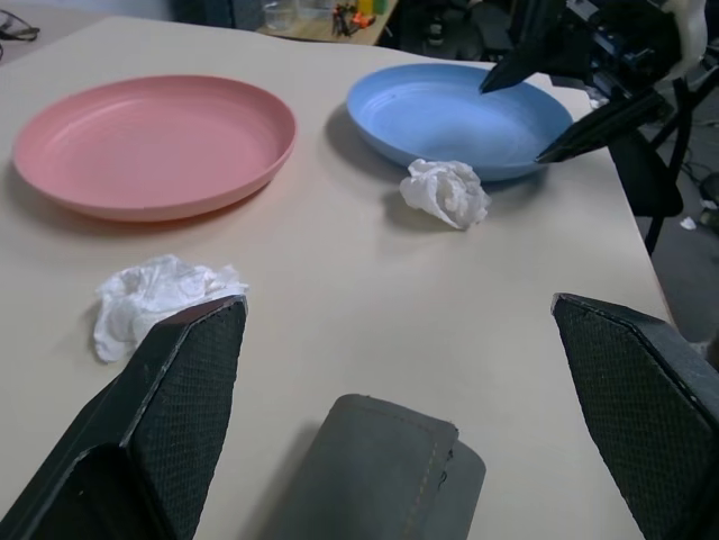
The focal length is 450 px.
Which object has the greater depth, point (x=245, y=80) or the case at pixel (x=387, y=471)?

Point (x=245, y=80).

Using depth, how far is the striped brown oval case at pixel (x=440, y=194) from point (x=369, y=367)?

No striped brown oval case in view.

